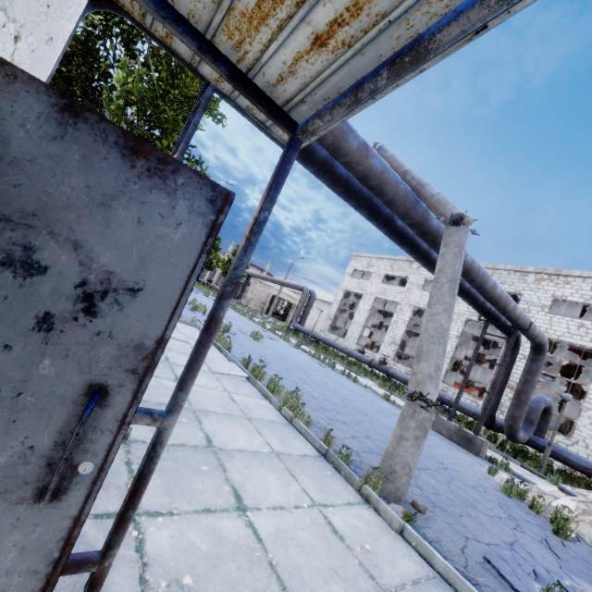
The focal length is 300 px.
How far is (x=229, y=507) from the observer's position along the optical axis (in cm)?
282

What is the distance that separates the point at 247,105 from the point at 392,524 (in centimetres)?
464

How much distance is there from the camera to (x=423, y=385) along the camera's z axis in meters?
4.50

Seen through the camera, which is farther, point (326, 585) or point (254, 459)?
point (254, 459)

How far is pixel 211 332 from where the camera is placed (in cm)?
178

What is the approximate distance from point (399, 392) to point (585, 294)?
41.1 ft

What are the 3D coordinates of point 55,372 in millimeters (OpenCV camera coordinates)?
(-834, 265, 1028)

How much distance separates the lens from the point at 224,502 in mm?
2852

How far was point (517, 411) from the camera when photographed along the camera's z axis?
12.2 metres

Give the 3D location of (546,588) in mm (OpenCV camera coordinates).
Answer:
(2902, 3396, 3434)

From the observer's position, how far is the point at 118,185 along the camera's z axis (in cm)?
104

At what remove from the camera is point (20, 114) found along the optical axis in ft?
3.01

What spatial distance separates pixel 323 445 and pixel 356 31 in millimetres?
5135

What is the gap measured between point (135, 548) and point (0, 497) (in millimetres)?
1501

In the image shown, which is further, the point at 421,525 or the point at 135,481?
the point at 421,525

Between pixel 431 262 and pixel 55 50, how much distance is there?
8.59 meters

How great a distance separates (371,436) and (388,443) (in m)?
2.86

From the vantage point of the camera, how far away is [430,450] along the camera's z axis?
27.0ft

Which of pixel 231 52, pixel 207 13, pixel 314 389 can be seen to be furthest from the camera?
pixel 314 389

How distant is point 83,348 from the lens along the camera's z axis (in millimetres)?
1053

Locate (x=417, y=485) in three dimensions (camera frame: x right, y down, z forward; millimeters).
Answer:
(2210, 3437, 5379)

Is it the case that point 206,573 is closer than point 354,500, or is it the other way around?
point 206,573

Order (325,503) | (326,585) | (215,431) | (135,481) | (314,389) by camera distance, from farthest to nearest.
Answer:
1. (314,389)
2. (215,431)
3. (325,503)
4. (326,585)
5. (135,481)
